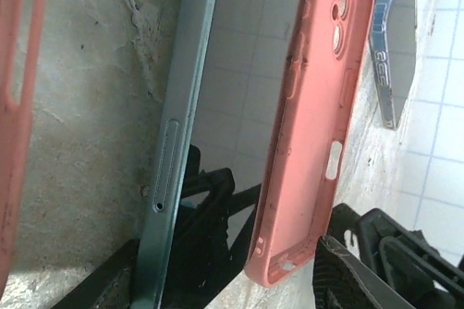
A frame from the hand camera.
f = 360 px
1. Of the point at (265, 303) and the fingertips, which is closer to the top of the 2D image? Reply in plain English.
The fingertips are closer to the top edge than the point at (265, 303).
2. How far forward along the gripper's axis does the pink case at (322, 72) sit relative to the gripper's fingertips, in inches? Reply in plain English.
The gripper's remaining advance to be level with the pink case at (322, 72) is 3.8 inches.
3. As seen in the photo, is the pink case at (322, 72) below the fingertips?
No.
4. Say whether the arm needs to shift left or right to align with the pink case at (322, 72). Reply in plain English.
With the gripper as reference, the pink case at (322, 72) sits to the right.
